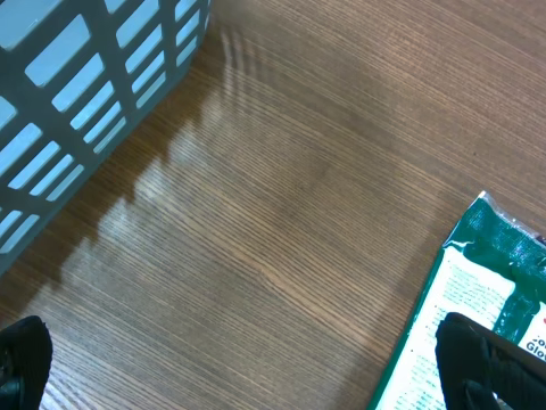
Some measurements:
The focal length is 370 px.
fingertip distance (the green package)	9.6 in
